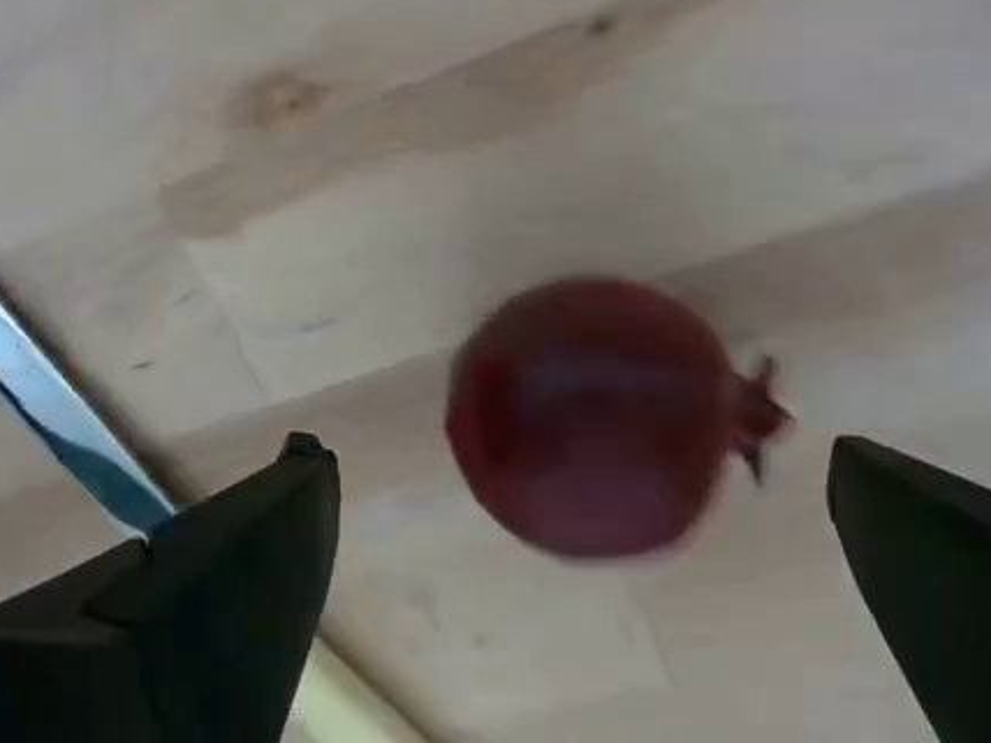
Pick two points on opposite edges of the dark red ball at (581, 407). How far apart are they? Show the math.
Real size ≈ 4.8 cm
Edges: (470, 338), (713, 491)
Size in the image = sqrt((713 - 470)^2 + (491 - 338)^2) = 287 px
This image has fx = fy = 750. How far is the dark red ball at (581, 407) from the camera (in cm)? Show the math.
Distance = focal length * real size / size in the image = 750 * 4.8 / 287 = 12.5 cm
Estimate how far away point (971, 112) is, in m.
0.128
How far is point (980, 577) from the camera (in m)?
0.076
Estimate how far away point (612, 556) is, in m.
0.127
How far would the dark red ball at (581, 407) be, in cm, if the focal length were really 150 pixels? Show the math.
Distance = focal length * real size / size in the image = 150 * 4.8 / 287 = 2.5 cm
